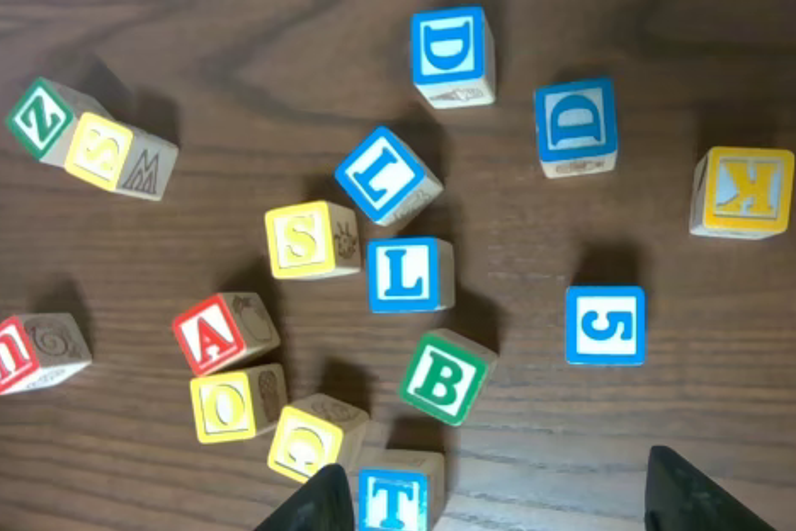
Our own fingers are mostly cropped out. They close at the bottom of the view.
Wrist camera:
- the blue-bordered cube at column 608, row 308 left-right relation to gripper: right
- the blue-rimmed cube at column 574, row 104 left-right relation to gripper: right
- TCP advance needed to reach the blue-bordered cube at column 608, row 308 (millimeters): 122
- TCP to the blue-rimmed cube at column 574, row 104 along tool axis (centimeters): 16
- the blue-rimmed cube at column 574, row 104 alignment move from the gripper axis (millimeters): 35 to the right and 52 up
